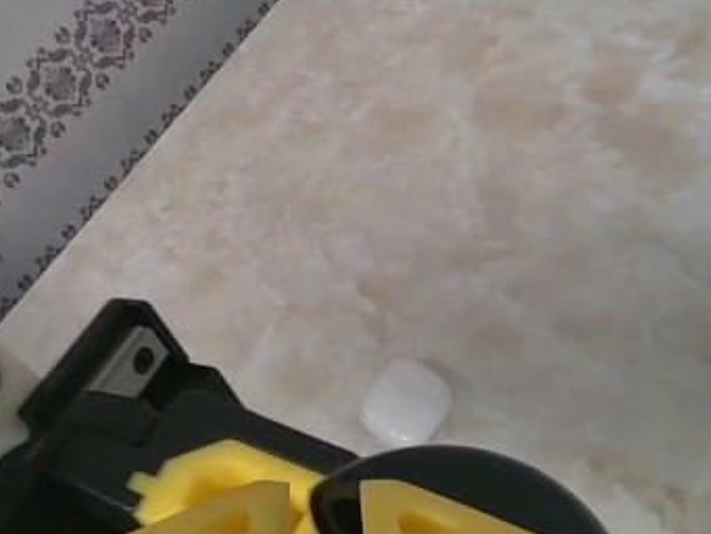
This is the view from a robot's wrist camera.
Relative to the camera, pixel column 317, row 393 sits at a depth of 49.5 cm.
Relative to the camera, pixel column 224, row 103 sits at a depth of 70.1 cm.
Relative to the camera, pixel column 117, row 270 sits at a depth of 63.5 cm.
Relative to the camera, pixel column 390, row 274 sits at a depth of 52.1 cm.
